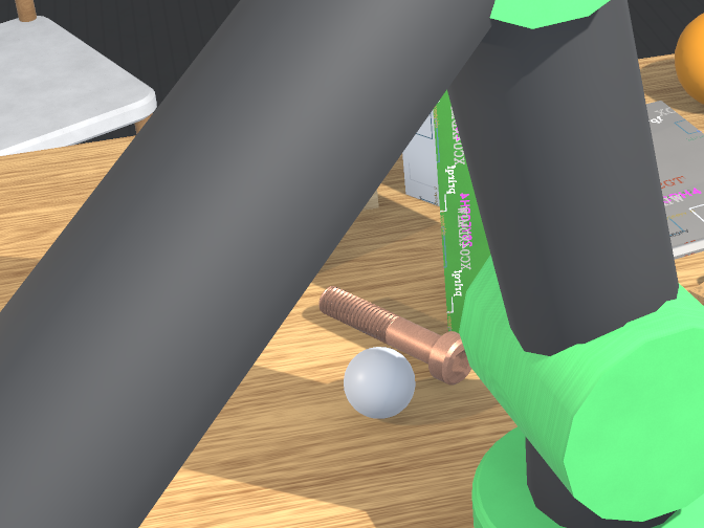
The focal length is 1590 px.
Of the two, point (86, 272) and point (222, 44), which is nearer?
point (86, 272)

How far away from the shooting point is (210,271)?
537mm

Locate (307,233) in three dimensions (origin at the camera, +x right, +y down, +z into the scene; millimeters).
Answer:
(-16, -11, 557)

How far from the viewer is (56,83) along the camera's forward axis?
231.0 centimetres

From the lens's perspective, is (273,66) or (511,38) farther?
(511,38)

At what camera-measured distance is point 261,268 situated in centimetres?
54.7

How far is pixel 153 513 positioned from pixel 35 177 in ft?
1.424

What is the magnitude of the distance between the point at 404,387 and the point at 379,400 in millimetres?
17

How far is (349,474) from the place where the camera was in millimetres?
912

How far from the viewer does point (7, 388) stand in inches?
20.47

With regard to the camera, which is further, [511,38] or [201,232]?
[511,38]

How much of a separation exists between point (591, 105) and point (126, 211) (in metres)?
0.218

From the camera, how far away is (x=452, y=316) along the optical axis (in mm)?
1002

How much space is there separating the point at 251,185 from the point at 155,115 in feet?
0.175

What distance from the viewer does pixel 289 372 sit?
3.286 feet

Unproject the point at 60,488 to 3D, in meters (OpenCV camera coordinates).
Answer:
(-0.094, 0.072, 0.513)

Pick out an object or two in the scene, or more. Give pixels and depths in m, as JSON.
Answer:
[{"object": "ball", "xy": [379, 382], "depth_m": 0.926}, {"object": "bolt", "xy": [399, 334], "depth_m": 0.988}]

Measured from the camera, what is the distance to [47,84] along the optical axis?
7.577 feet
